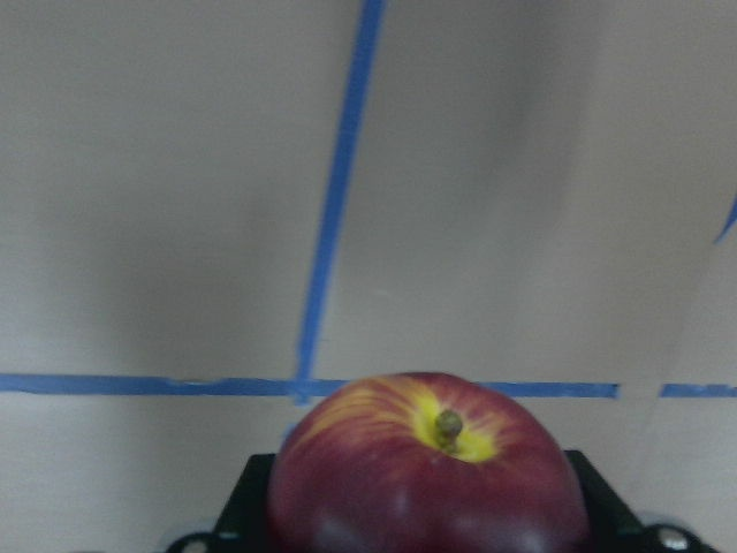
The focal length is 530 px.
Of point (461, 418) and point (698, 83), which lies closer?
point (461, 418)

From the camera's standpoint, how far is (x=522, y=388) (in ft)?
1.044

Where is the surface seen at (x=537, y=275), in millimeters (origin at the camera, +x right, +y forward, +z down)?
(92, 296, -2)

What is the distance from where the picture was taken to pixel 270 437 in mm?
282

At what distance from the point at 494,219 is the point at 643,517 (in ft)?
0.876

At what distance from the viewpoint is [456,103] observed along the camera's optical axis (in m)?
0.254

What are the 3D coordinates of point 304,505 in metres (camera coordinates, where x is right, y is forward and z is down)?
(-0.014, 0.115, 0.049)

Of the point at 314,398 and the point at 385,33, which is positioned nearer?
the point at 385,33

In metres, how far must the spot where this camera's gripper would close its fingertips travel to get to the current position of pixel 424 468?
0.052

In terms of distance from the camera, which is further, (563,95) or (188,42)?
(563,95)

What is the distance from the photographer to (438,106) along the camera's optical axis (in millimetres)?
252

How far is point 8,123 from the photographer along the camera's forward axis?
0.680 feet

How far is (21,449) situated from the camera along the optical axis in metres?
0.248

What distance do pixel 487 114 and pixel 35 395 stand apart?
24.9cm

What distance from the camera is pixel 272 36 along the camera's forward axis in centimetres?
22.3

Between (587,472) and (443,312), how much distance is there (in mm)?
159

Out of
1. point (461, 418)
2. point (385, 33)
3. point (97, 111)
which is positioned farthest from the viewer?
point (385, 33)

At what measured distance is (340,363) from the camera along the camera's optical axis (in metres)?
0.280

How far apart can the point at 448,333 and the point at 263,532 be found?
18.1 cm

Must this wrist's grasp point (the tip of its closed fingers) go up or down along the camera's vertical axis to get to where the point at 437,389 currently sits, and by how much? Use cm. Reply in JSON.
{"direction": "up", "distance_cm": 2.8}

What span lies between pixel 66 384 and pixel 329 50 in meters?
0.192

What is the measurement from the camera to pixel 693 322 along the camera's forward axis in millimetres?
340

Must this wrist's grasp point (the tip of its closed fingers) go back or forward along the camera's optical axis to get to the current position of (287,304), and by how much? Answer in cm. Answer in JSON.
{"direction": "forward", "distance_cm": 10.1}

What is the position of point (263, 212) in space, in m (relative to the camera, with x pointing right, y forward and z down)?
(-0.050, 0.245, -0.030)

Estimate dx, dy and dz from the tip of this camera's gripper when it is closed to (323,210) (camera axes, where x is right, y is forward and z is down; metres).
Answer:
(-0.035, 0.092, -0.090)

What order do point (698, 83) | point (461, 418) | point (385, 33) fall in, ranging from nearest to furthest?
1. point (461, 418)
2. point (385, 33)
3. point (698, 83)

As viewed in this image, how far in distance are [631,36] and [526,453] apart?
0.237 meters
